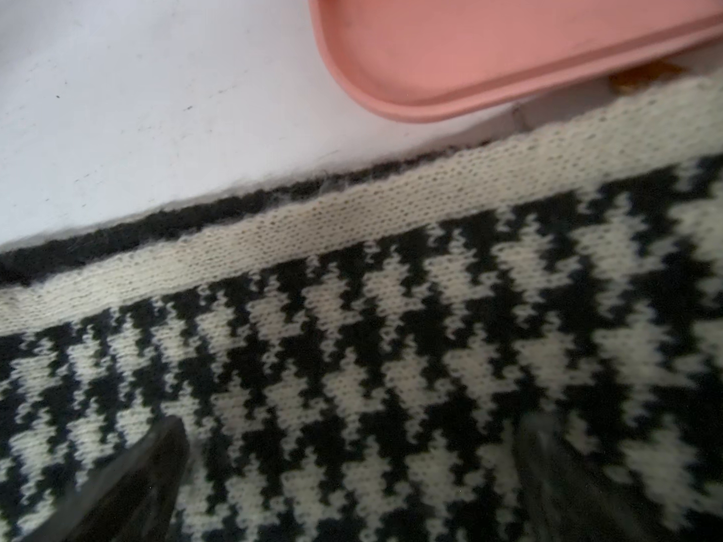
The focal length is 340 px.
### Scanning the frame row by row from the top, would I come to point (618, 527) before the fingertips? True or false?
False.

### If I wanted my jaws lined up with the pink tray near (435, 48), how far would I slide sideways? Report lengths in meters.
Roughly 0.029 meters right for the pink tray near (435, 48).

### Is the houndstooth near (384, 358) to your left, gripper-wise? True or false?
False.

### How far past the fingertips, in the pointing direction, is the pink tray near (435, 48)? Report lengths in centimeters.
6.2 centimeters or so.

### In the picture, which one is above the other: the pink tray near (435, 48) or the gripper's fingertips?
The pink tray near (435, 48) appears above the gripper's fingertips in the picture.

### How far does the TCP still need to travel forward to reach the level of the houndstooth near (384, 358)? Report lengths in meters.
I'd say 0.011 meters.

